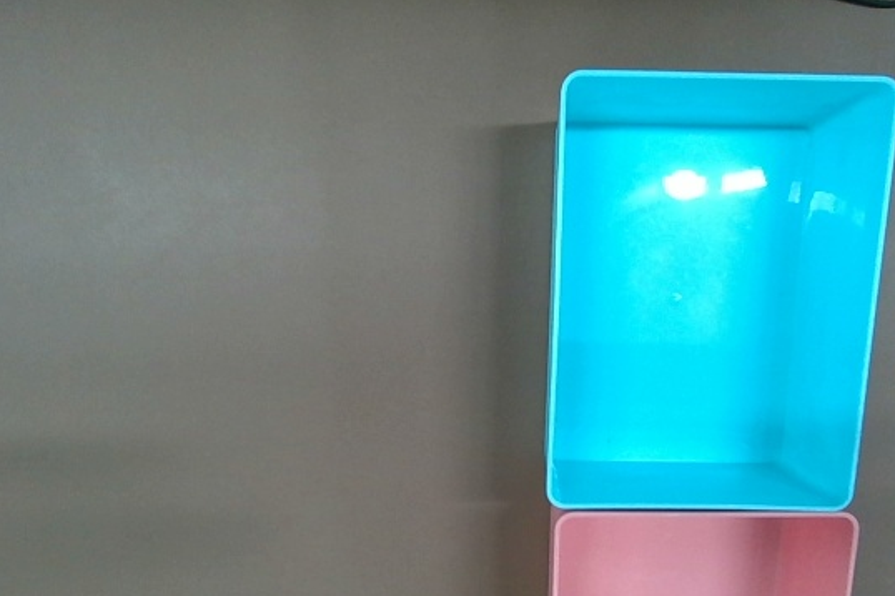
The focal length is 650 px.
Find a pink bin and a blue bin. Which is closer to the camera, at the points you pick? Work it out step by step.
Pink bin: pixel (744, 593), depth ≈ 61.4 cm
Blue bin: pixel (722, 198), depth ≈ 55.8 cm
Depths: 55.8 < 61.4
Answer: blue bin
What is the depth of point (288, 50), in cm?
53.7
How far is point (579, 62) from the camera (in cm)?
53.9
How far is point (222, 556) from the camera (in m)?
0.610
